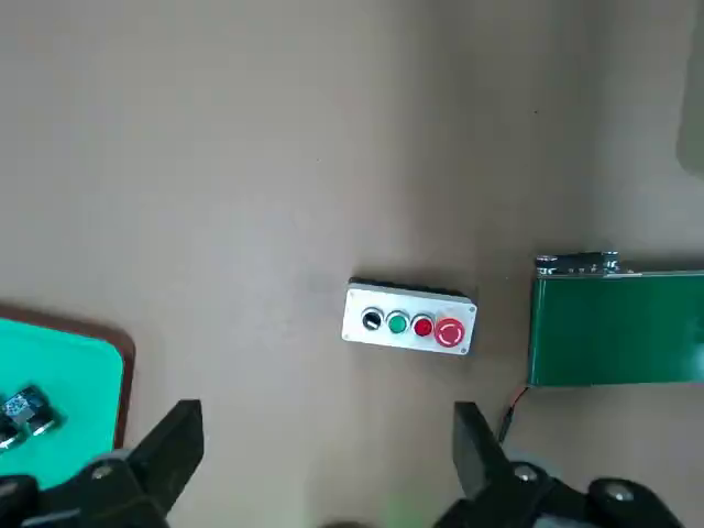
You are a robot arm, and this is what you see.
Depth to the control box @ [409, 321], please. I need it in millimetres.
554 millimetres.
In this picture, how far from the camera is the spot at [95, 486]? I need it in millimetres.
The camera is 92 millimetres from the spot at [95, 486].
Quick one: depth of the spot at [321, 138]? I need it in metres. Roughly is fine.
Around 0.58 metres.
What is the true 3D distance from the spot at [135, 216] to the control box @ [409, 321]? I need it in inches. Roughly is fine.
roughly 16 inches
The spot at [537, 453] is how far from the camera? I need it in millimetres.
The spot at [537, 453] sits about 677 millimetres away.
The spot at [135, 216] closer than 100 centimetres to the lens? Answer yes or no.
yes
